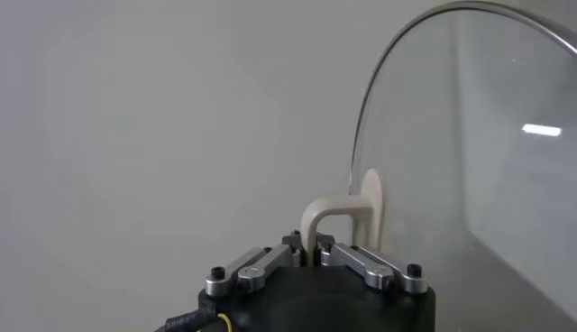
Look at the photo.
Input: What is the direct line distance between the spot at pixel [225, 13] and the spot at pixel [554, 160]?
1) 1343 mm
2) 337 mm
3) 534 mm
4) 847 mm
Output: 3
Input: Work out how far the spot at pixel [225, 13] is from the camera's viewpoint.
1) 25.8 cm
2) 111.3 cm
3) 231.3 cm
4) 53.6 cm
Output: 4
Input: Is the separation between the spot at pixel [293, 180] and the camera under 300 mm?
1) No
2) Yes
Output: 1
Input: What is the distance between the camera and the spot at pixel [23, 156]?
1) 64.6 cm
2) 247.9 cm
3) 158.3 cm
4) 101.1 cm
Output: 1
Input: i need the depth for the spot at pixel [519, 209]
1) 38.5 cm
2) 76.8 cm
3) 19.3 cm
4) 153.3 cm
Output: 1
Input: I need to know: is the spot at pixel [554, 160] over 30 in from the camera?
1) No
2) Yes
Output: 1
